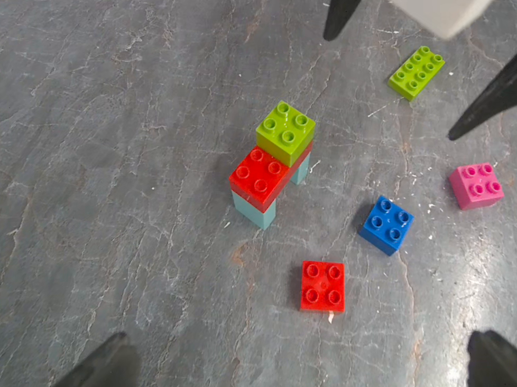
How wide is the pink brick at column 476, row 185 from the gripper's point of view? Answer in centimeters. Roughly is fine. Just the number. Answer: 4
closer one? the long lime brick at column 423, row 66 / the blue brick at column 387, row 225 Answer: blue brick
Distance of the pink brick at column 476, row 185 from the lens? Answer in centimeters. Roughly is fine. Just the number. Answer: 30
